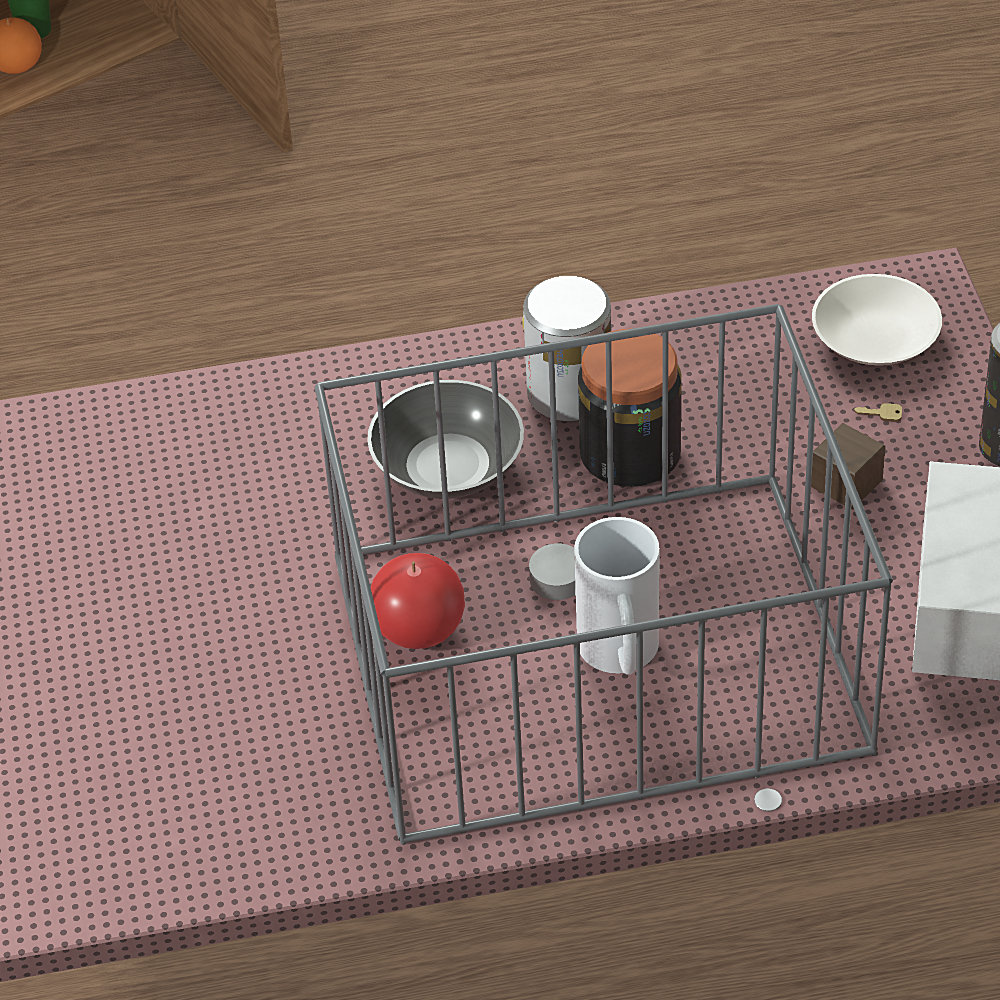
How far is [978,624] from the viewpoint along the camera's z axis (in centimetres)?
226.9

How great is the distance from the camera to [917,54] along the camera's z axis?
401.4 centimetres

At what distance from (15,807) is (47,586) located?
22.8 centimetres

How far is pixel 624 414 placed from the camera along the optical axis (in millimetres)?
2402

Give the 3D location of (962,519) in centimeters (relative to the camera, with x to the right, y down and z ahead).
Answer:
(36.7, 1.5, 232.5)

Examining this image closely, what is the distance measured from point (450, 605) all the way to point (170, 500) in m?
0.302

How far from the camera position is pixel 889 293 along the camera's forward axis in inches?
102.51

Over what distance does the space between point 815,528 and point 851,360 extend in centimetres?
18.8

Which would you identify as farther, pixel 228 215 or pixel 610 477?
pixel 228 215

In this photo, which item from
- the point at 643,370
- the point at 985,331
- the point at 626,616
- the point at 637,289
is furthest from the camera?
the point at 637,289

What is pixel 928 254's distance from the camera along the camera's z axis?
104.60 inches

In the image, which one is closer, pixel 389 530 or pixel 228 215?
pixel 389 530

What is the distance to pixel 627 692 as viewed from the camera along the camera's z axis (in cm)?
232.0

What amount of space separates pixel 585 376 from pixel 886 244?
4.680 ft

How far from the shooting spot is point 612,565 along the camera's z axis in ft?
7.658

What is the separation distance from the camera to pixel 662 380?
92.76 inches

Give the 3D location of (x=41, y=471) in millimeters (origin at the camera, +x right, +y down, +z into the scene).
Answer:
(-394, -24, 2512)
